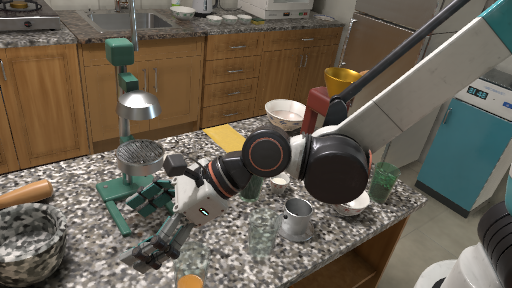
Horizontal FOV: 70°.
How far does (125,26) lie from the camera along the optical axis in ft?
8.55

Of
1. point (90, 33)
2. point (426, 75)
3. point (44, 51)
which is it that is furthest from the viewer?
point (90, 33)

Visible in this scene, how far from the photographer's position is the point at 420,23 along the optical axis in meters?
2.13

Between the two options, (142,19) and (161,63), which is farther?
(142,19)

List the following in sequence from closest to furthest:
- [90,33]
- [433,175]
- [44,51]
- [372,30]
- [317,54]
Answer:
1. [44,51]
2. [90,33]
3. [372,30]
4. [433,175]
5. [317,54]

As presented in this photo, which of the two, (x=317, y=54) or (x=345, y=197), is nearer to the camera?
(x=345, y=197)

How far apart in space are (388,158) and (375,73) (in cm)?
225.4

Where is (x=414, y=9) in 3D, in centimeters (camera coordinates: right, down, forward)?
(92.0, -78.1, 214.0)

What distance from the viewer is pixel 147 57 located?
7.649 ft

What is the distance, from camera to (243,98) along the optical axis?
2.98 meters

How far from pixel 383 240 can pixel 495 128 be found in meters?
1.36

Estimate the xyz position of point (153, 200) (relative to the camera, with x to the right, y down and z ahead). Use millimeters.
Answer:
(-177, 98, 637)

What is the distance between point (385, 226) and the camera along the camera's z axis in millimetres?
1034

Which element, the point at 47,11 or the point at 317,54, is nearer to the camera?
the point at 47,11

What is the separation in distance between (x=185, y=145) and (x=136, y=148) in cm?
37.2

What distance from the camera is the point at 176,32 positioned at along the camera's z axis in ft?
7.68

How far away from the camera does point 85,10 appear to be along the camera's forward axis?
2.49 metres

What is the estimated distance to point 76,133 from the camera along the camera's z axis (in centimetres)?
228.5

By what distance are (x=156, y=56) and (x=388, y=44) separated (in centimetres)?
147.5

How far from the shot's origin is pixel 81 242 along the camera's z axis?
2.737 feet

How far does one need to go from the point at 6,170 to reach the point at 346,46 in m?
2.25

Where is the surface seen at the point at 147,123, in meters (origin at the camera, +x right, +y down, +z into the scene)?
(-0.756, -0.143, 2.569)

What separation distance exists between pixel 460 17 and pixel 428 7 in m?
0.34
